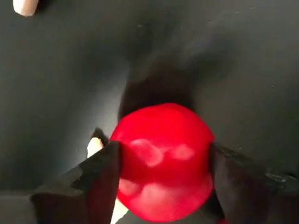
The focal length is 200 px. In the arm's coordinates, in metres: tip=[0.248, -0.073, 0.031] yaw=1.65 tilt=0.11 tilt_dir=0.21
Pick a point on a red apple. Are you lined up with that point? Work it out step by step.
Red apple: at (162, 161)
Where the gripper would land: (165, 149)
Gap right in the image ~ -0.003 m
Gap up in the image ~ 0.001 m
Image right, in the arm's axes = (cos(yaw), sin(yaw)) = (cos(1.65), sin(1.65)) = (-0.079, 0.997)
Image up, in the arm's axes = (-sin(yaw), cos(yaw)) = (-0.997, -0.079)
Move = gap right * image right + gap up * image up = -0.003 * (-0.079, 0.997) + 0.001 * (-0.997, -0.079) = (-0.001, -0.003) m
New position = tip + move = (0.248, -0.073) + (-0.001, -0.003) = (0.247, -0.076) m
Distance to move = sqrt((-0.001)**2 + (-0.003)**2) = 0.003 m
Lined up (within 0.02 m)? 0.003 < 0.02, so yes
